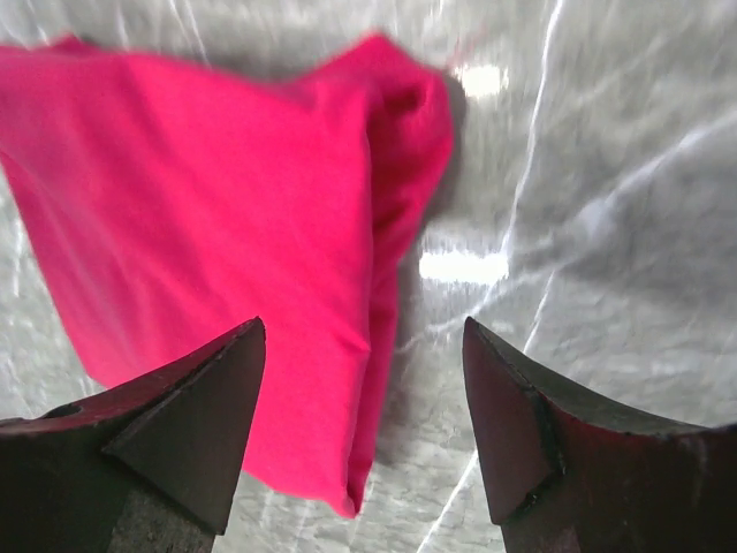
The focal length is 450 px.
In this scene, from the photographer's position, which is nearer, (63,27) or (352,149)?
(352,149)

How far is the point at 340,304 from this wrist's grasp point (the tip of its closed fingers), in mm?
31

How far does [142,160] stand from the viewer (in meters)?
0.19

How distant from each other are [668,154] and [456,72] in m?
0.07

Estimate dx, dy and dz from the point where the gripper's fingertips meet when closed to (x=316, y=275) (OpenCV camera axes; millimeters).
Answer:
(-19, -18, 29)

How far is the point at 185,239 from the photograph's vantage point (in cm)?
20.1

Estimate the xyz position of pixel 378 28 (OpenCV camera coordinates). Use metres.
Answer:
(0.000, -0.089, 0.163)

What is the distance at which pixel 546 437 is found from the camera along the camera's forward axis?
7.3 cm

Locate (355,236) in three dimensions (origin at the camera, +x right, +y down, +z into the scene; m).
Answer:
(-0.008, -0.014, 0.163)

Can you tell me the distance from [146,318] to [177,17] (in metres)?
0.14

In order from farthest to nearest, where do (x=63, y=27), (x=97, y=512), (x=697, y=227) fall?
(x=63, y=27) > (x=697, y=227) > (x=97, y=512)

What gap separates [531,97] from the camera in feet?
0.49

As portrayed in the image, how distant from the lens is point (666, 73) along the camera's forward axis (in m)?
0.13

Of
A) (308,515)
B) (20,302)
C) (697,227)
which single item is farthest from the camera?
(20,302)

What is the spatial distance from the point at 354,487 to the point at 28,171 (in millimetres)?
217

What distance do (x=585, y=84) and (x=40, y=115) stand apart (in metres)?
0.21

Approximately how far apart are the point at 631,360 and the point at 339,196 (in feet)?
0.41

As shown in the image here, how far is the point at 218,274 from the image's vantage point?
0.20 meters

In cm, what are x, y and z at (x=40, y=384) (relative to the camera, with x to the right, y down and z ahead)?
(-31.1, 10.1, 41.2)

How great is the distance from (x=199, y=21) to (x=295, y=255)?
0.369ft

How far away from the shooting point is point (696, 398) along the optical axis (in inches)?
6.35

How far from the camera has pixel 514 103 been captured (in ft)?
0.50

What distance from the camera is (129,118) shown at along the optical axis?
18.1cm

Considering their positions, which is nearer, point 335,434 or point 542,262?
point 542,262

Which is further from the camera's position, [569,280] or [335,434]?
[335,434]

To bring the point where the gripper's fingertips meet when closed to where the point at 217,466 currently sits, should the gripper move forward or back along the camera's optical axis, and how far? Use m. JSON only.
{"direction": "back", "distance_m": 0.044}

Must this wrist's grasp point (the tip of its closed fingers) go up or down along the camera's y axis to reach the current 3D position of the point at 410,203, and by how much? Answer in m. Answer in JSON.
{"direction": "up", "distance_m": 0.045}
